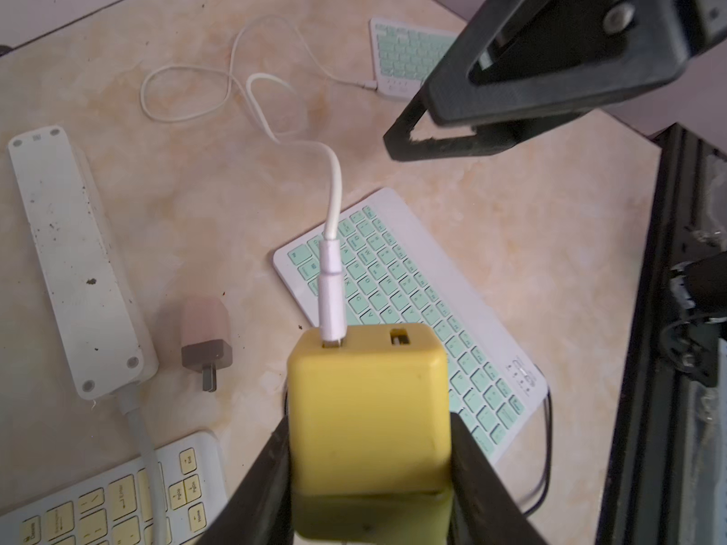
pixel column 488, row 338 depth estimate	0.294 meters.
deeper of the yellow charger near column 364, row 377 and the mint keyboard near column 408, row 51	The mint keyboard.
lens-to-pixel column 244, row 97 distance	0.347 meters.
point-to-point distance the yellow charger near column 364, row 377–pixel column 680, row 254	0.503 meters.
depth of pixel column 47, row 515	0.198 meters.
